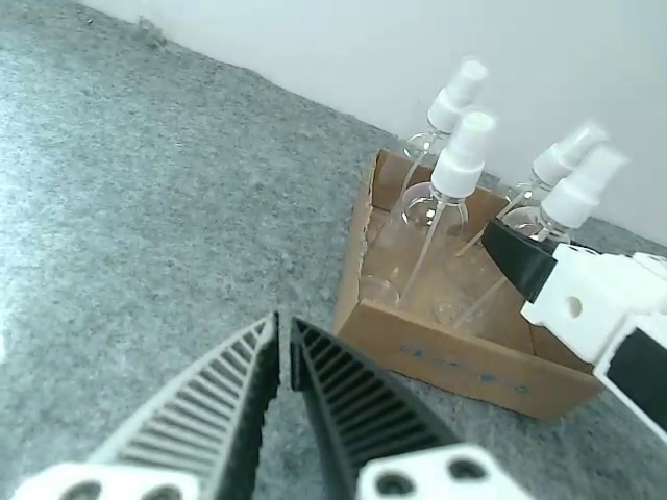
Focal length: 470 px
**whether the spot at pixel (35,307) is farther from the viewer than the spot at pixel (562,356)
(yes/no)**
No

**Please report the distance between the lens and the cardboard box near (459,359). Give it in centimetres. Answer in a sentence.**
The camera sees the cardboard box near (459,359) at a depth of 27.4 centimeters.

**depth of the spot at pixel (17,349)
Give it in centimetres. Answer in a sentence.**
The camera's distance to the spot at pixel (17,349) comes out to 23.9 centimeters.

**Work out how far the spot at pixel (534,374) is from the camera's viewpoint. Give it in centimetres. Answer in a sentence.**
The range from the camera to the spot at pixel (534,374) is 27.3 centimeters.

